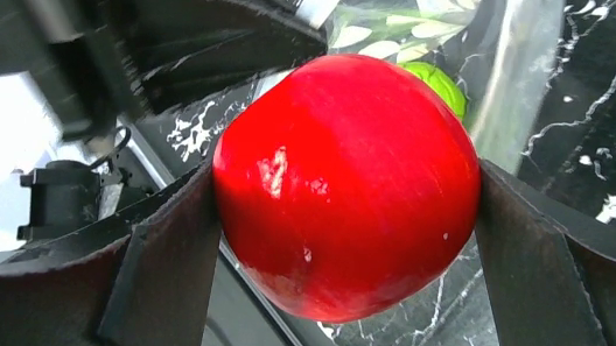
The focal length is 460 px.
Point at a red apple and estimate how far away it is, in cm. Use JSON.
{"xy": [345, 171], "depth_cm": 11.0}
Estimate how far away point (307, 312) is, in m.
0.12
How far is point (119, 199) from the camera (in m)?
0.49
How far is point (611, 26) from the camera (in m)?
0.35
